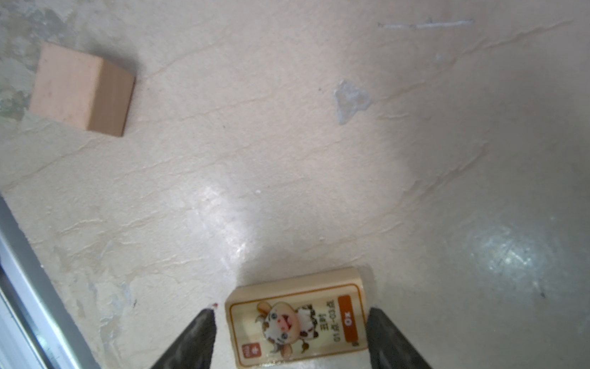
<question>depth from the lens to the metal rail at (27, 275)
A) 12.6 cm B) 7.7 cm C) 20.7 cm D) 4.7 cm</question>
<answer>A) 12.6 cm</answer>
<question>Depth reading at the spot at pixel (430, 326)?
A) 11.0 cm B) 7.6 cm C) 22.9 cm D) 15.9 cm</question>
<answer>A) 11.0 cm</answer>
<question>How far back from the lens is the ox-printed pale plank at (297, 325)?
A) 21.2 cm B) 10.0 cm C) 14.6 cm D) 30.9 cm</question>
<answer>B) 10.0 cm</answer>
